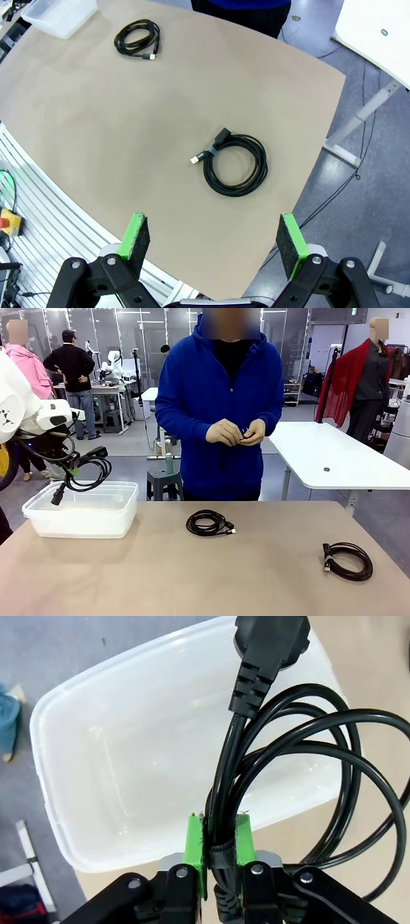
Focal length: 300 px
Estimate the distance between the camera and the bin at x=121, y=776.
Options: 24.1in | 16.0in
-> 16.0in
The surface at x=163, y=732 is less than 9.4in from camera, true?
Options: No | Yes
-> No
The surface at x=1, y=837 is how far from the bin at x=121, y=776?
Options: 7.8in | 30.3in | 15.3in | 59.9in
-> 59.9in
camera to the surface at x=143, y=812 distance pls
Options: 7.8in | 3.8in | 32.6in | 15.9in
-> 15.9in
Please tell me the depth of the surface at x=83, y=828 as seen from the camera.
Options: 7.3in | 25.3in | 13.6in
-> 13.6in
